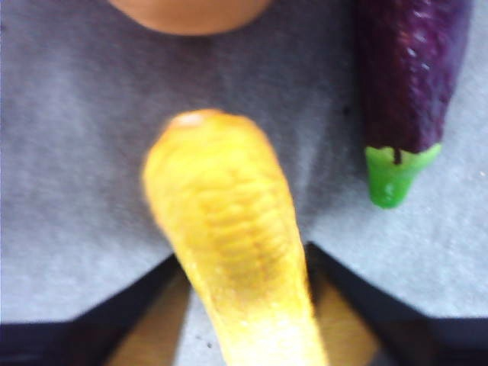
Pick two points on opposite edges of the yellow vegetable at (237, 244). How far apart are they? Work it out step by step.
Physical size ≈ 3.8 cm
Edges: (181, 264), (296, 225)
Apparent size = √((296 − 181)² + (264 − 225)²) = 121 px
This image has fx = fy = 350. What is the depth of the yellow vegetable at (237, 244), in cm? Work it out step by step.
Depth = focal length × physical size / apparent size = 350 × 3.8 / 121 = 11.0 cm
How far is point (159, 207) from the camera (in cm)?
10.5
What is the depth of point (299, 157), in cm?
14.0
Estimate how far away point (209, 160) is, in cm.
9.8
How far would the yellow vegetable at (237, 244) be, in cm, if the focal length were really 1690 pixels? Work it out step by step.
Depth = focal length × physical size / apparent size = 1690 × 3.8 / 121 = 53.1 cm
